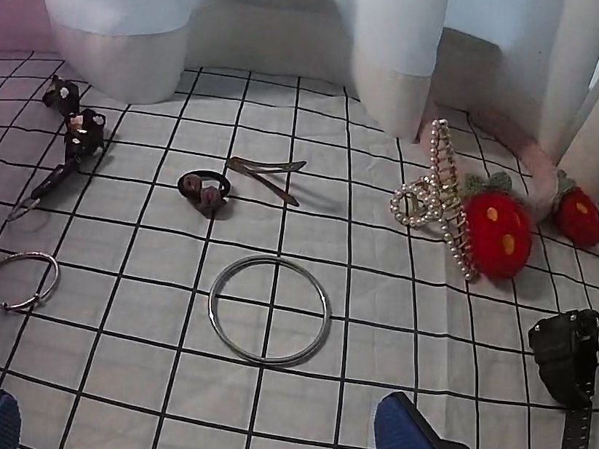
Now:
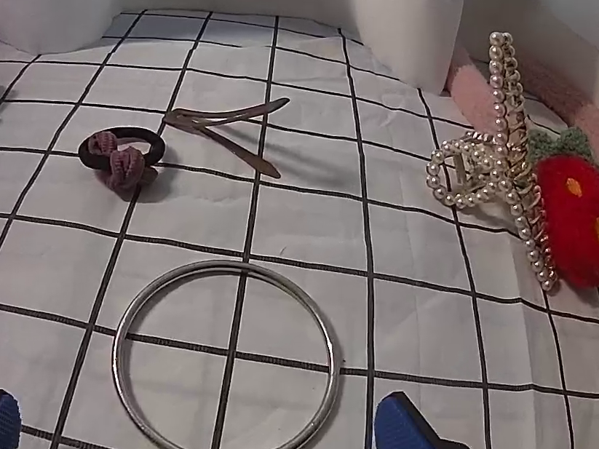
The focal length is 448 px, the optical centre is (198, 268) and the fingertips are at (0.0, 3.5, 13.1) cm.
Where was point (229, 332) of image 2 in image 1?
[270, 295]
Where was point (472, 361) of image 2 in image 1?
[408, 318]
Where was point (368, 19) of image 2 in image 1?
[363, 89]
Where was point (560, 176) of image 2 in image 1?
[483, 206]
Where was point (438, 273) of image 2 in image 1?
[392, 267]
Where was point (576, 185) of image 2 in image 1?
[494, 212]
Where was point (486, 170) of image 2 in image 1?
[426, 205]
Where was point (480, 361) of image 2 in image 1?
[413, 318]
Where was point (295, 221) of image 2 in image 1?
[308, 233]
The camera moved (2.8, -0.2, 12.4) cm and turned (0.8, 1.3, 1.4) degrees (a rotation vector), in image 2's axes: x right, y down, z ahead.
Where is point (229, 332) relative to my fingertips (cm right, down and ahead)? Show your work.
Match in image 1: (270, 295)
Lens distortion: small
With the camera's turn undone = (270, 295) rotated by (-0.8, -1.3, -1.4) degrees = (260, 300)
Disparity in y = 300 − 332 = -32 px
Pixels from centre = 300 − 268 = 32 px
Depth = (focal length × move down − pixels from centre × move ahead) ÷ disparity = (448 × (-0.2) − 32 × 12.4) ÷ (-32) = (-89.6 − 396.8) ÷ (-32) = -486.4 ÷ (-32) = 15.2 cm
Right of the camera = (x − centre x) × depth ÷ focal length = (229 − 198) × 15.2 ÷ 448 = 1.1 cm
Down from the camera = (y − centre y) × depth ÷ focal length = (332 − 268) × 15.2 ÷ 448 = 2.2 cm
Offset = (right, down, depth) − fingertips = (1.1, 2.2, 15.2) − (0.0, 3.5, 13.1) = (1.1, -1.3, 2.1) cm
Between the fingers? no
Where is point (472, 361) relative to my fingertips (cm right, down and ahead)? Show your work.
Match in image 1: (408, 318)
Lens distortion: too large to triangulate
Estimated depth ≈ 14.1 cm
Right of the camera ≈ 10.1 cm
Down from the camera ≈ 3.5 cm
Offset = (right, down, depth) − fingertips = (10.1, 3.5, 14.1) − (0.0, 3.5, 13.1) = (10.1, 0.0, 1.0) cm
Between the fingers? no
